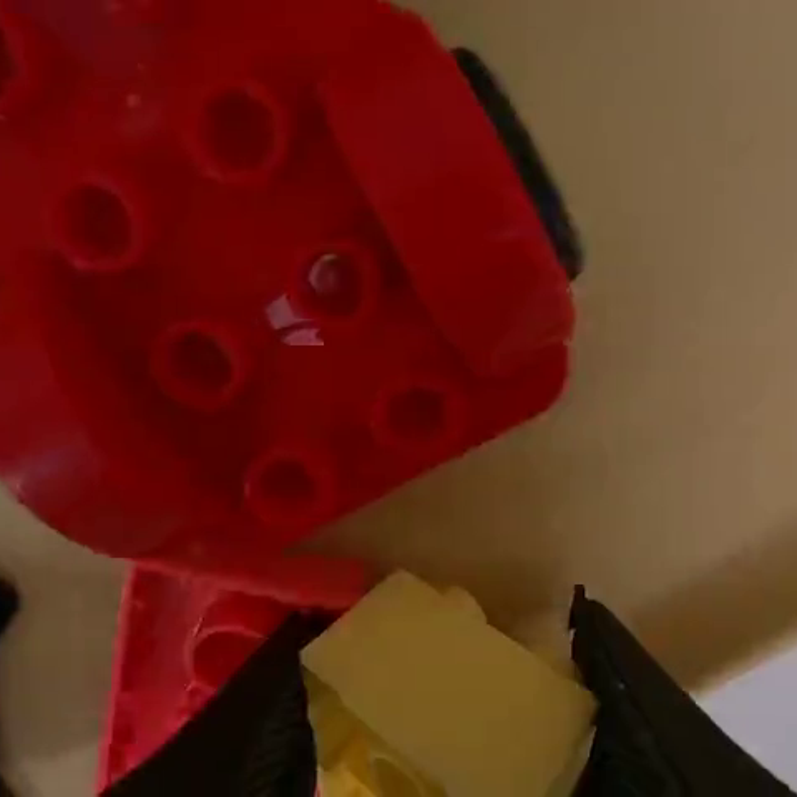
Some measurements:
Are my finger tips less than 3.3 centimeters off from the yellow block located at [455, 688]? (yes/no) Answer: Yes
